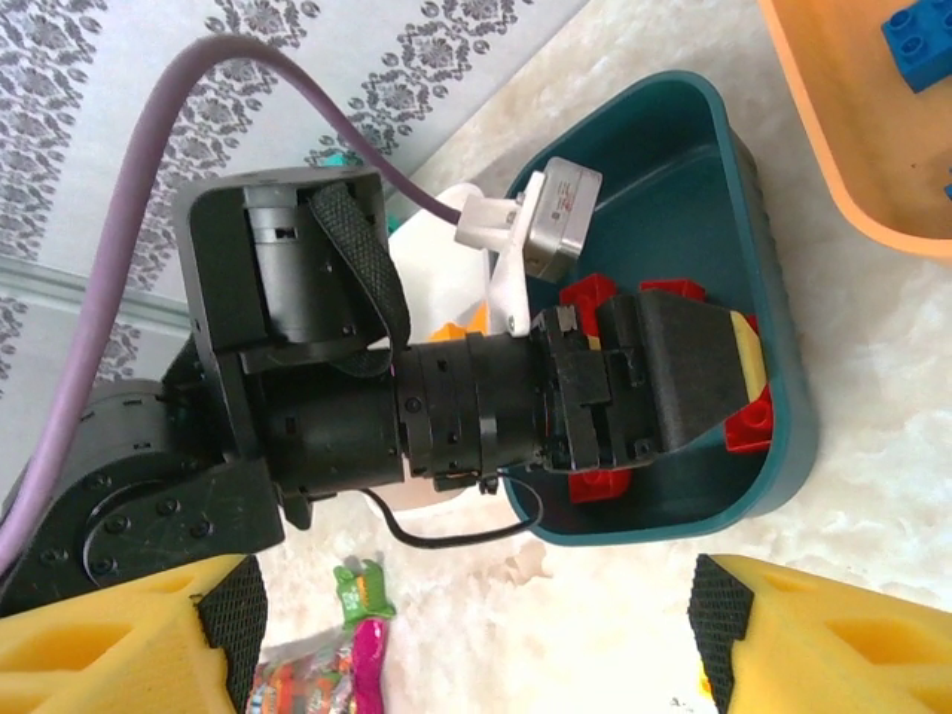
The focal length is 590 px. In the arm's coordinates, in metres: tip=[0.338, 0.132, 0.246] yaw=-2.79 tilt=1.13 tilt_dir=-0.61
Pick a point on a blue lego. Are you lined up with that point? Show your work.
Blue lego: at (914, 31)
Spot straight below the gripper: (936, 588)
Gap right in the image: about 0.057 m, after correcting for the viewing angle (in raw pixels, the point is left of the landing spot)
Gap up in the image: about 0.231 m
Image right, in the arm's axes = (cos(yaw), sin(yaw)) = (cos(-2.79), sin(-2.79)) = (-0.939, -0.344)
Image up, in the arm's axes = (-sin(yaw), cos(yaw)) = (0.344, -0.939)
Move = gap right * image right + gap up * image up = 0.057 * (-0.939, -0.344) + 0.231 * (0.344, -0.939) = (0.026, -0.237) m
Goal = tip + move = (0.338, 0.132) + (0.026, -0.237) = (0.364, -0.105) m
Distance to move = sqrt(0.026^2 + (-0.237)^2) = 0.238 m
Lined up (within 0.02 m)? 0.238 >= 0.02, so no
